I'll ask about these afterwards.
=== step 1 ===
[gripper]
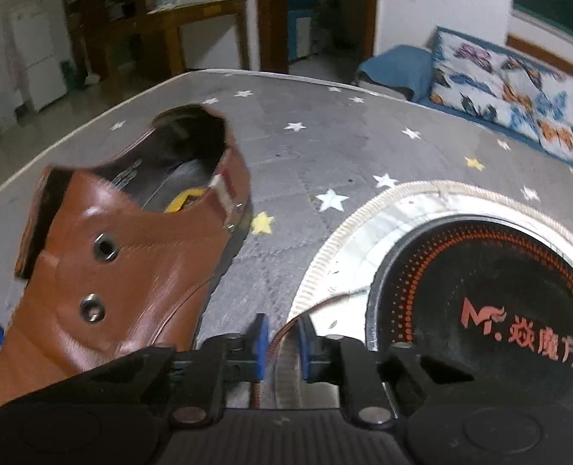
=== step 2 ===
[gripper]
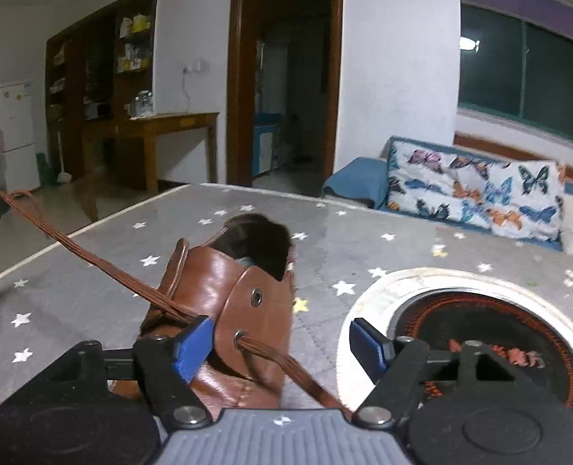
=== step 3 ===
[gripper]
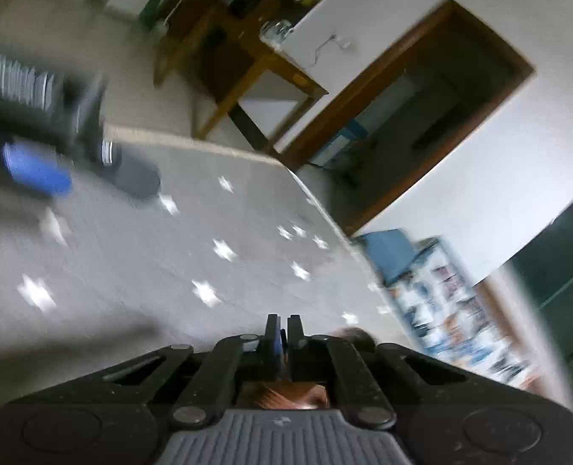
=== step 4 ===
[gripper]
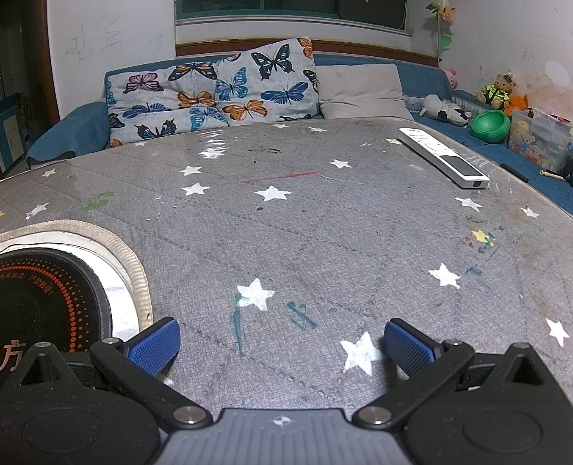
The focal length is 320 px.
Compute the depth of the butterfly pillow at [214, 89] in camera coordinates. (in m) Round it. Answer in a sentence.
It's roughly 1.51 m from the lens.
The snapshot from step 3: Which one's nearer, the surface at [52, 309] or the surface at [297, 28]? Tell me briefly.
the surface at [52, 309]
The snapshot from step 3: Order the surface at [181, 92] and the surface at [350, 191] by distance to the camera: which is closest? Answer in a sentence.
Pretty sure it's the surface at [181, 92].
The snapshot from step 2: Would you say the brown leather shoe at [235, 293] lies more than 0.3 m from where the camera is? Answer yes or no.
No
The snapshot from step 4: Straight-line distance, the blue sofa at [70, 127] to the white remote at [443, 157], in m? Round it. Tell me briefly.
Straight line: 1.34 m.
